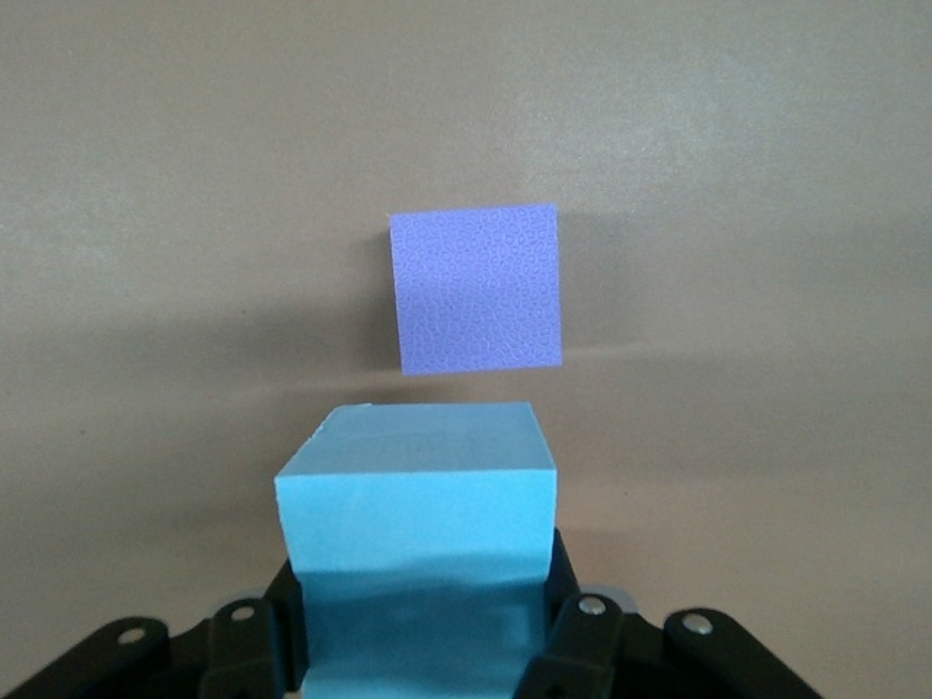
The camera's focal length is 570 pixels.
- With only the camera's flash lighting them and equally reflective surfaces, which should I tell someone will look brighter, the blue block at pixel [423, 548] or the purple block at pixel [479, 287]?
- The blue block
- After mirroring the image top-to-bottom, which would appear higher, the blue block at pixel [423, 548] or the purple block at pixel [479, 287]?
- The blue block
